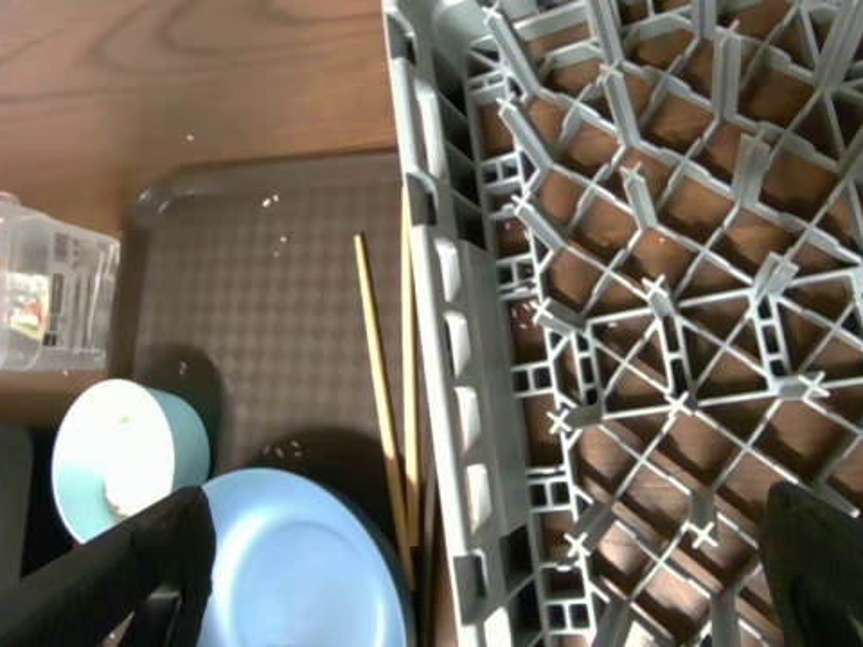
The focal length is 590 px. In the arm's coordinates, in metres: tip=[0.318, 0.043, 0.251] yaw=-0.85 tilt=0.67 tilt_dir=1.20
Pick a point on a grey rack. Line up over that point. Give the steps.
Grey rack: at (529, 79)
Where the gripper would land: (644, 448)
Offset right in the picture ≈ -0.059 m
Offset up in the picture ≈ 0.222 m
Picture right, in the arm's axes = (cos(yaw), sin(yaw)) = (cos(-0.85), sin(-0.85)) = (0.660, -0.751)
Picture up, in the arm's axes = (-sin(yaw), cos(yaw)) = (0.751, 0.660)
Move = offset right · picture right + offset up · picture up = -0.059 · (0.660, -0.751) + 0.222 · (0.751, 0.660) = (0.128, 0.191) m
Goal = tip + move = (0.318, 0.043) + (0.128, 0.191) = (0.446, 0.234) m
Distance to move = √(0.128² + 0.191²) = 0.230 m
Lined up already (within 0.02 m)? 0.230 ≥ 0.02, so no
